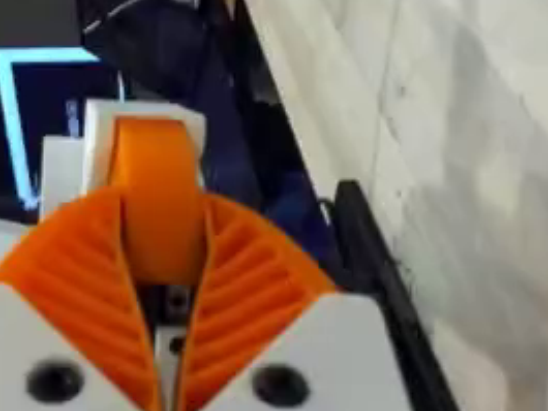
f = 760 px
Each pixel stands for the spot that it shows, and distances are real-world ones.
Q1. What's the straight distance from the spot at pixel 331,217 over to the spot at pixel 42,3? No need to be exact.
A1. ~2400 mm

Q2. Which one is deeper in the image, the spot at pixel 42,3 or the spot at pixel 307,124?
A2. The spot at pixel 42,3 is further away.

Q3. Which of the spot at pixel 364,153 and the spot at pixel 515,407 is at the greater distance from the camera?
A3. The spot at pixel 364,153 is the more distant one.

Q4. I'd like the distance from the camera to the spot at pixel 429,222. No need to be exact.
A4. It's about 413 mm away.

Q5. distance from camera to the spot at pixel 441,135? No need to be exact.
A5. The spot at pixel 441,135 sits about 394 mm away.

